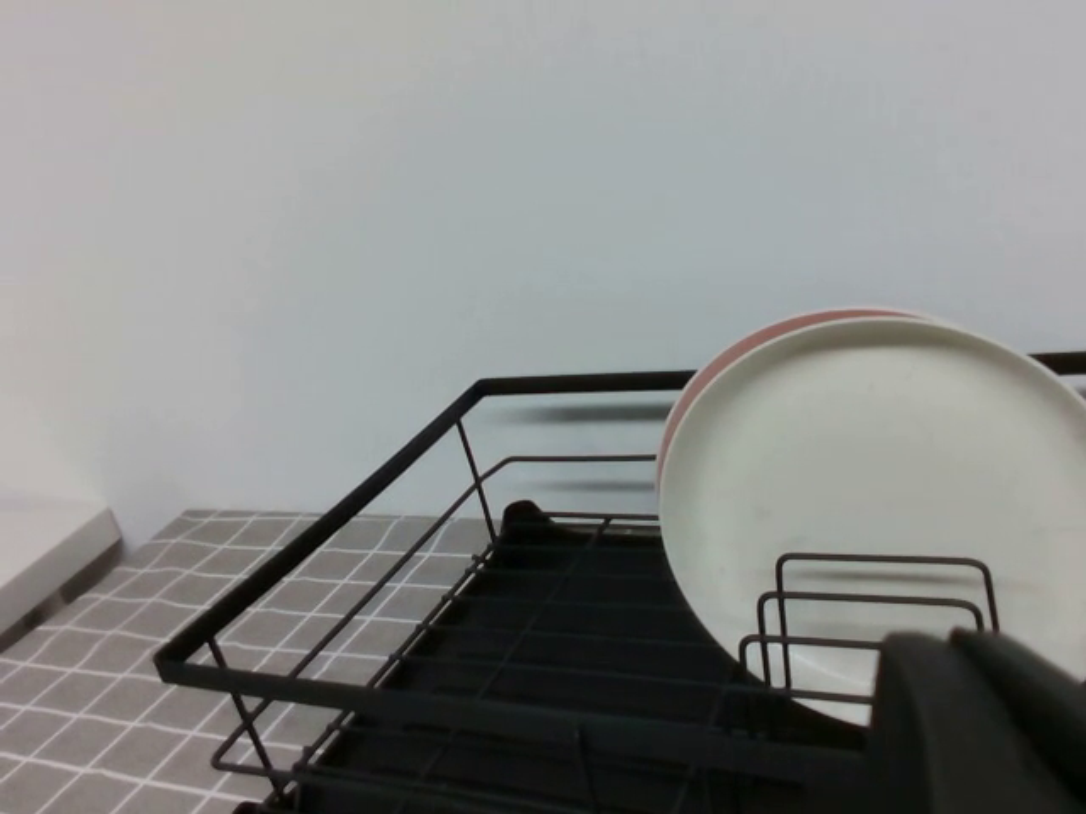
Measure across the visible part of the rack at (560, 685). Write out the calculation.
Real span ≈ 33.1 cm
Edge pixels: (229, 592), (995, 592)
Apparent span = 995 − 229 = 766 px
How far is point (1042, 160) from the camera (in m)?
0.481
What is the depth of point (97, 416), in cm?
87.7
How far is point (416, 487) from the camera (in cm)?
77.3
